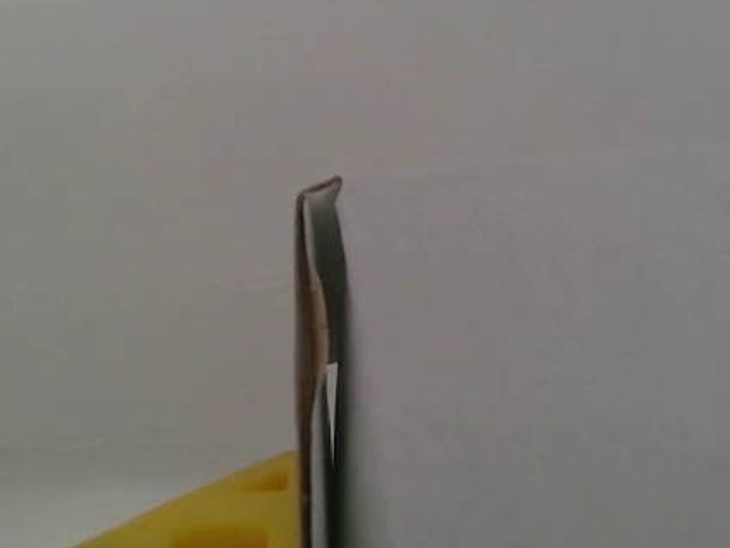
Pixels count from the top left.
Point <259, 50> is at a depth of 16 centimeters.
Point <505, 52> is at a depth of 17 centimeters.
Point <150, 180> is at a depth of 15 centimeters.
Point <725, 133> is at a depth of 18 centimeters.
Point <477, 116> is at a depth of 17 centimeters.
